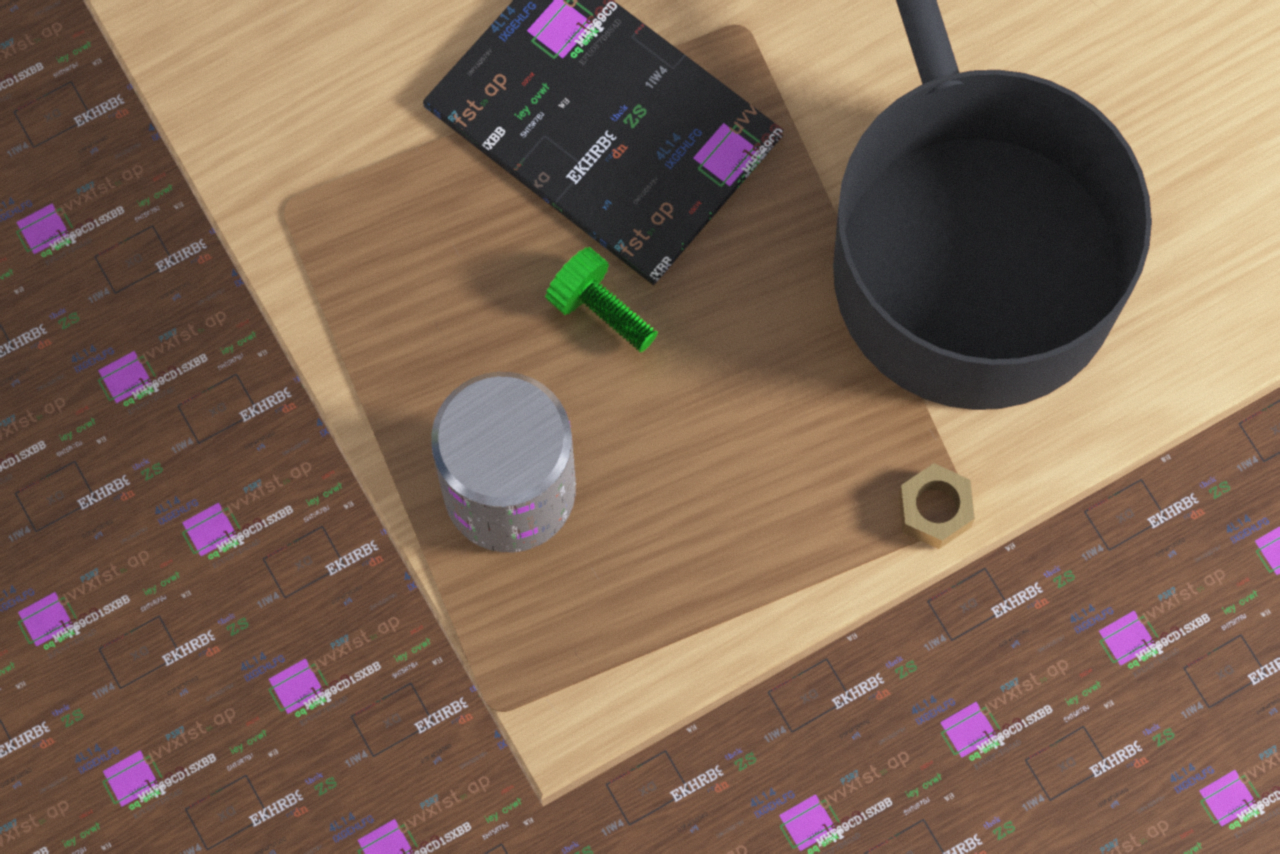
distance camera the book near (605, 124)
Tell me briefly.
Roughly 1.82 m from the viewpoint.
Guess how far the bolt near (591, 293) is from the lens. Answer in a sentence.
It's roughly 1.77 m from the lens.
Please tell me the depth of the spot at pixel (419, 821) as seen from the camera. Tell me briefly.
Estimated at 2.55 m.
Distance of the pot near (986, 230) from the lens? Tell me briefly.
Close to 1.81 m.
Relative to the spot at pixel (576, 399), how far back does the spot at pixel (924, 623) sit? Tell me briefly.
Around 0.81 m deeper.
Is the nut near (944, 484) or the spot at pixel (870, 693) the nearer one? Answer in a sentence.
The nut near (944, 484) is closer.
